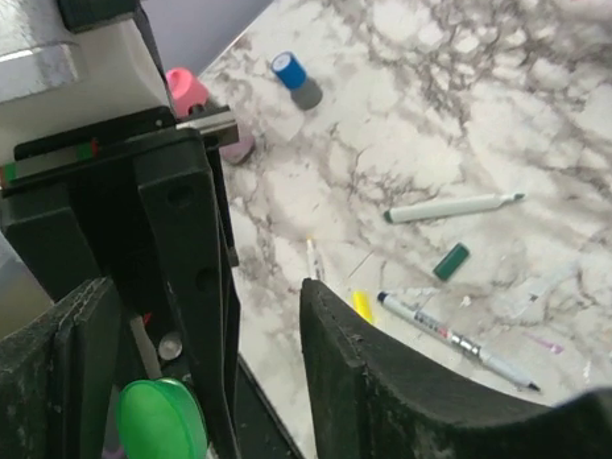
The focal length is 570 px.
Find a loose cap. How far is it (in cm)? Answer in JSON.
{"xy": [451, 261], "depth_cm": 45.1}
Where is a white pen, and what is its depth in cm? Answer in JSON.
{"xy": [454, 209], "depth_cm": 47.2}
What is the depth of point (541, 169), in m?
0.45
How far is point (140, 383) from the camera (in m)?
0.14
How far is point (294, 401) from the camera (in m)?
0.48
